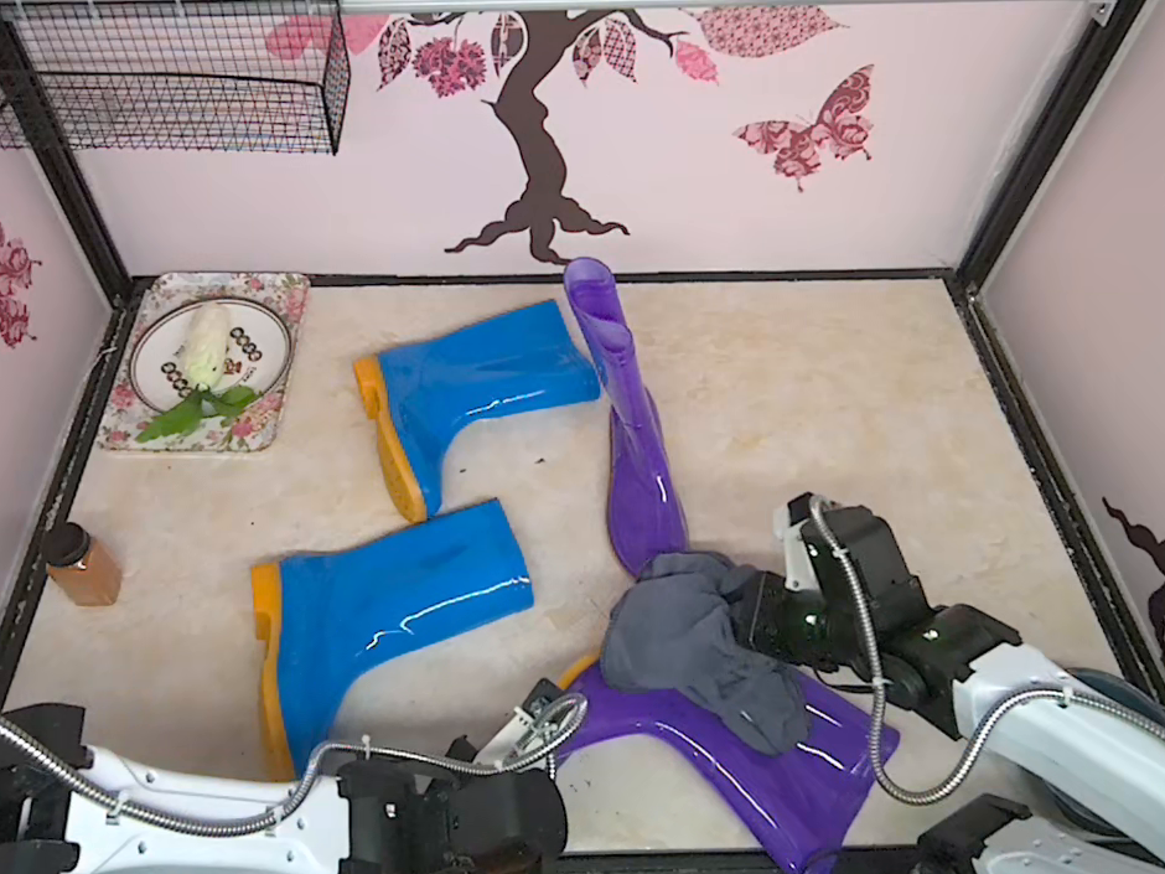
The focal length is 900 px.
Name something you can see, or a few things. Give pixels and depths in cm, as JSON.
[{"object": "brown bottle black cap", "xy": [86, 570], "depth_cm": 87.6}, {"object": "white flower with leaves", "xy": [206, 334], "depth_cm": 110.8}, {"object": "patterned plate", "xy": [258, 348], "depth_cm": 114.2}, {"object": "floral tray", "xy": [133, 414], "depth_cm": 108.6}]
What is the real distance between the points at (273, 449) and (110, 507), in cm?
18.7
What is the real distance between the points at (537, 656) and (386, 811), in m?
0.338
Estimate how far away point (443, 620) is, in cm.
88.4
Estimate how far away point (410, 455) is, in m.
0.956
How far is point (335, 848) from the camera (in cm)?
54.3
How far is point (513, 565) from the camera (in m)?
0.916
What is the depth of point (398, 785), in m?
0.603
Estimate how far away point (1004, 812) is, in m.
0.670
